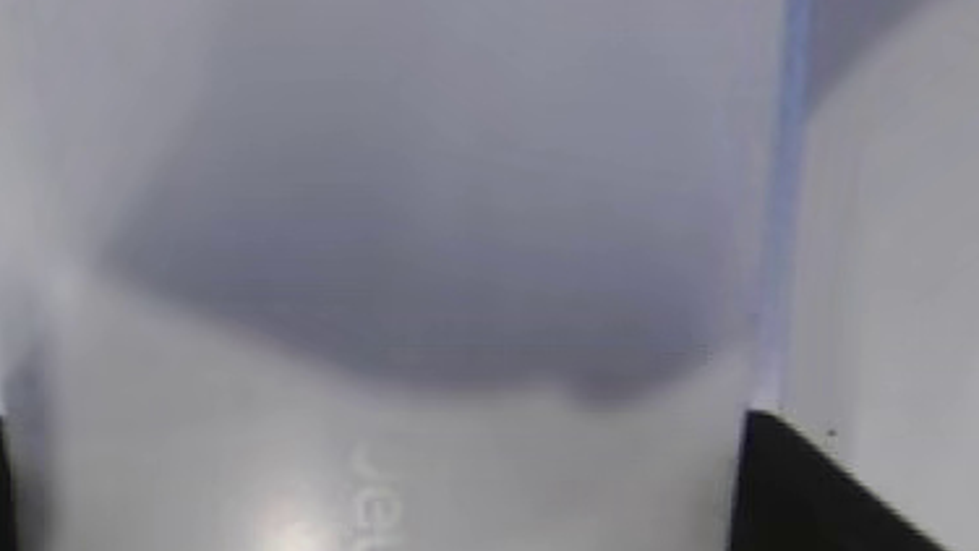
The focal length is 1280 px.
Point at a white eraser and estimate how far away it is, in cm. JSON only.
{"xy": [374, 168], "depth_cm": 9.6}
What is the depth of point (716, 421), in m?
0.10
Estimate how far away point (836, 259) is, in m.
0.15
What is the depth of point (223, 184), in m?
0.10
